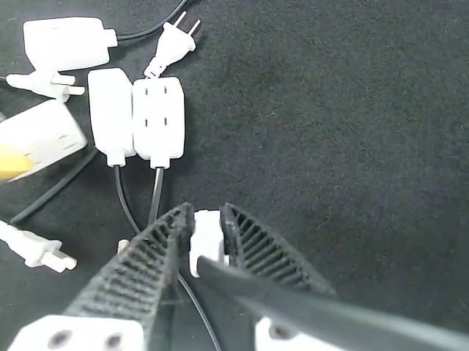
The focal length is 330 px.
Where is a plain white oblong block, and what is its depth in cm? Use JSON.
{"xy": [111, 118], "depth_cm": 19.3}
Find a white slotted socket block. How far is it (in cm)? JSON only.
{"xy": [157, 121], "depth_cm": 20.1}
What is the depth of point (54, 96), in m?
0.22
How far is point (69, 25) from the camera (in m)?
0.22
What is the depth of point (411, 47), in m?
0.23
